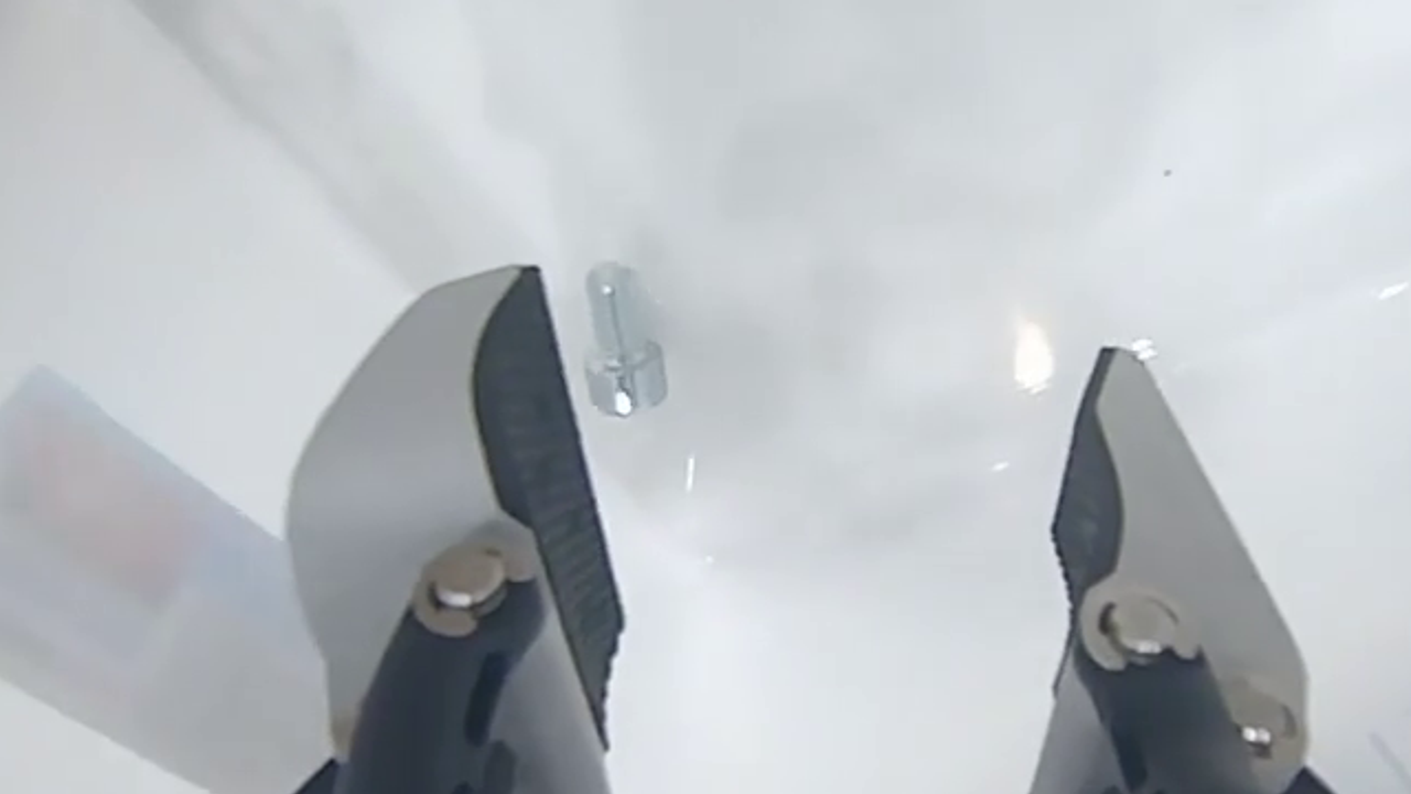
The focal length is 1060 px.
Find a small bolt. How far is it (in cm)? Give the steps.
Pixel: (627, 340)
Endpoints: (627, 267), (627, 415)
Apparent size = 415 - 267 = 148 px
True size ≈ 2.5 cm
Depth = focal length · true size / apparent size = 1060 · 2.5 / 148 = 17.9 cm
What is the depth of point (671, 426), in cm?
18.5
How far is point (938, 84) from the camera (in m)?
0.150
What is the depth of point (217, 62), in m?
0.140
